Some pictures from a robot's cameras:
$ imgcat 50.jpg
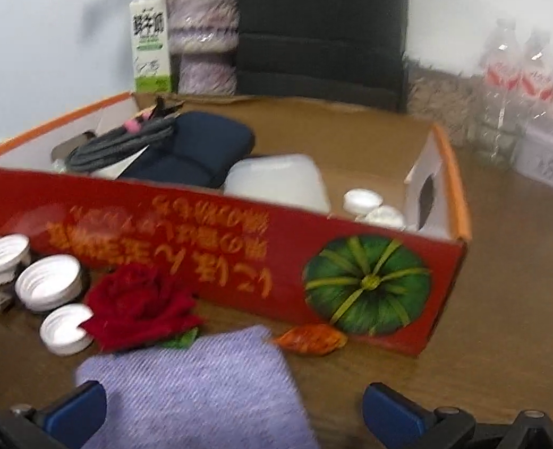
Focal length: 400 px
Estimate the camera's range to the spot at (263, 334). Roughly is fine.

0.19 m

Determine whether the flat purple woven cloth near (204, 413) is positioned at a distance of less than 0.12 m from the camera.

No

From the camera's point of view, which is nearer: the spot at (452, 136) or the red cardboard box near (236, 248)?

The red cardboard box near (236, 248)

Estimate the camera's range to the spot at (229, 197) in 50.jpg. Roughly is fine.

0.18 m

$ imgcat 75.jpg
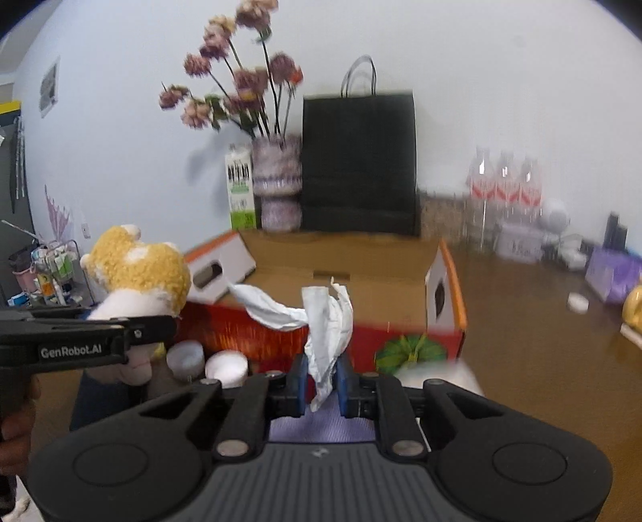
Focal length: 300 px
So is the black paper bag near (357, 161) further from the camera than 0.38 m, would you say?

Yes

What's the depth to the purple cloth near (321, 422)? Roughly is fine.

0.22 m

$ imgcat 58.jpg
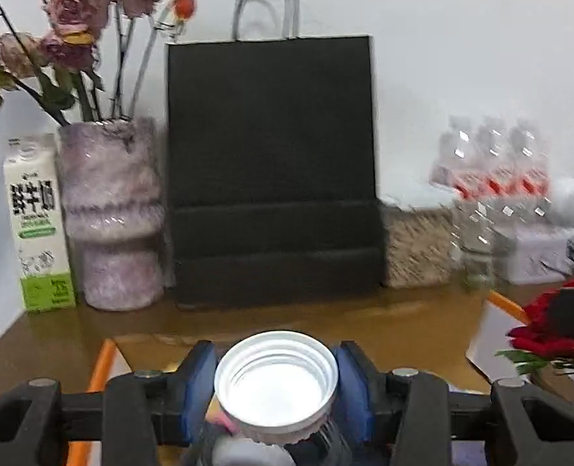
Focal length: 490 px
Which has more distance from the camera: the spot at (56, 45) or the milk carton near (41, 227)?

The milk carton near (41, 227)

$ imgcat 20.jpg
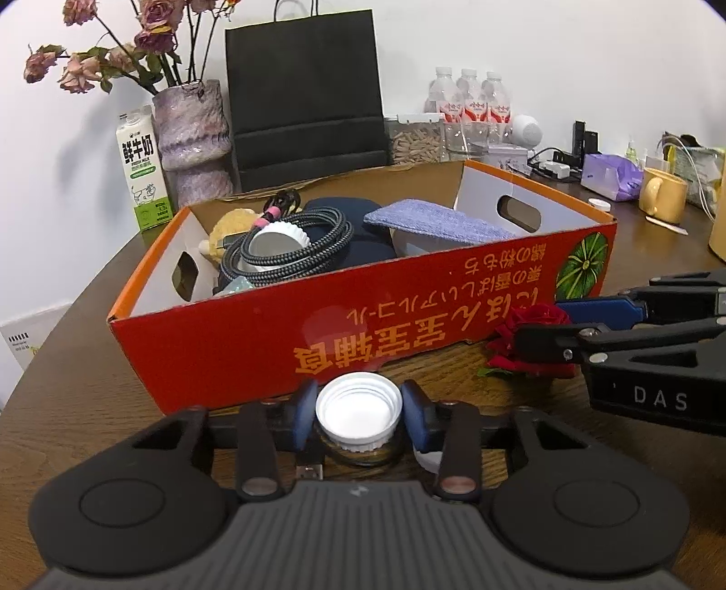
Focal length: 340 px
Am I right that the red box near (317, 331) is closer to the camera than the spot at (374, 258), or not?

Yes

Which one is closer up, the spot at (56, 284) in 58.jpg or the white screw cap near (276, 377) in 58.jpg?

The white screw cap near (276, 377) in 58.jpg

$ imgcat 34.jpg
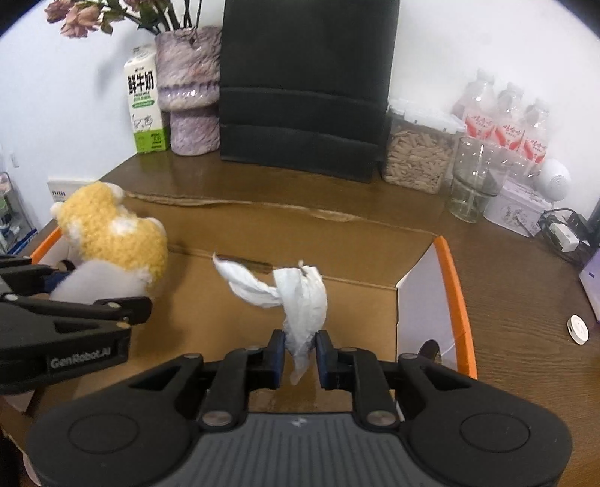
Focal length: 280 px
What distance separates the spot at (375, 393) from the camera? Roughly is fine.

0.07 m

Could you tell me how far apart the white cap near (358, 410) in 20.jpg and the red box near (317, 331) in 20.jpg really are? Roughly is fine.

0.04 m

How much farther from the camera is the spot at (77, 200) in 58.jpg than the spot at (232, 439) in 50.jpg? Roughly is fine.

0.42 m

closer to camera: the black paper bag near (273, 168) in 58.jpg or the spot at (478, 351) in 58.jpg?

The spot at (478, 351) in 58.jpg

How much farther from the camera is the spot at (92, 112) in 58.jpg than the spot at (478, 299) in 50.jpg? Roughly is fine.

0.30 m

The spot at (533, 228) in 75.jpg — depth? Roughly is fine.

0.54 m

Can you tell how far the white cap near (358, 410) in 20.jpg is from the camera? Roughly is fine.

0.14 m

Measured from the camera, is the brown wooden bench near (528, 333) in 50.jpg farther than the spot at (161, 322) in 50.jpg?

Yes

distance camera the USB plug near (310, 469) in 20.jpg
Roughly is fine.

0.14 m

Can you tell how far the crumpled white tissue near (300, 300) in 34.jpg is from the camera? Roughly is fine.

0.14 m

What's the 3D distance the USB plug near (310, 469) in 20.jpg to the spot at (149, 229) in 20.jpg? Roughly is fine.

0.60 m

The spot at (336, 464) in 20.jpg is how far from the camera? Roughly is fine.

0.14 m

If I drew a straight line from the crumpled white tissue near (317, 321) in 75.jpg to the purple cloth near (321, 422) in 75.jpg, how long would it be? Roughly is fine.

0.12 m

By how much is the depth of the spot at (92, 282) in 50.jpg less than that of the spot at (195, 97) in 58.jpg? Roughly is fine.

0.33 m

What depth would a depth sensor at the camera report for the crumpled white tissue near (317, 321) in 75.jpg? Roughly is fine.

0.14 m

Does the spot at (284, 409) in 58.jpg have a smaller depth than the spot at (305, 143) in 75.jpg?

Yes

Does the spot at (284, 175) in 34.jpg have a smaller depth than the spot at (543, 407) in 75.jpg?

No

